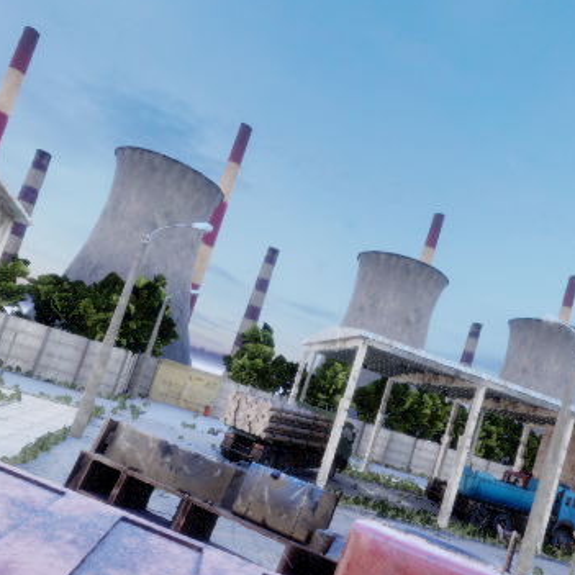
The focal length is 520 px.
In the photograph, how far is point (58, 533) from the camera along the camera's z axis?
3.07 metres

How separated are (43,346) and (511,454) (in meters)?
49.9

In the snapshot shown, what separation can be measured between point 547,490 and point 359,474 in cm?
2048

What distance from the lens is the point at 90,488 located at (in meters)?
9.61

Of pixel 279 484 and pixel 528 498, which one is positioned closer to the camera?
pixel 279 484

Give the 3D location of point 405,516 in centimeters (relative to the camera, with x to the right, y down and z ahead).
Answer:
(613, 1194, 2521)

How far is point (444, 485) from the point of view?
1306 inches

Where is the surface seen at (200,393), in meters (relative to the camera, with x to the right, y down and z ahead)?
(-7.88, 10.33, 49.45)

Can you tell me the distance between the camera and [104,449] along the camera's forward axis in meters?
10.1

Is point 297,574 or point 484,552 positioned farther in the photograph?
point 484,552

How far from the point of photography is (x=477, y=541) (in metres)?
24.0

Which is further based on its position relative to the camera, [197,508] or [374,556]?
[197,508]

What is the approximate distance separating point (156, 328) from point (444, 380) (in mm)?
25185

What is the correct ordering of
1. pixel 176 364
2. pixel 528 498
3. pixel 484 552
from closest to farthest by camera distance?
pixel 484 552 → pixel 528 498 → pixel 176 364

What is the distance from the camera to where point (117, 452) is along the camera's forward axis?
382 inches

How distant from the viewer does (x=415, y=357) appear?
84.2 feet

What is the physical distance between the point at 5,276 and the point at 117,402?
12582mm

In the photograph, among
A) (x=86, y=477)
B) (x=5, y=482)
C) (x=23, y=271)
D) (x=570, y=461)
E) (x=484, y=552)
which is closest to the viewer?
(x=5, y=482)

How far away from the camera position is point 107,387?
132ft

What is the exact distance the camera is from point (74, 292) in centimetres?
4607

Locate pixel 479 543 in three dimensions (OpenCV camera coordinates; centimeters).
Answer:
(955, 1278, 2367)

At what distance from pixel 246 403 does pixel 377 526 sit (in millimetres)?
21797

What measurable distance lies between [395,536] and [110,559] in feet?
10.2
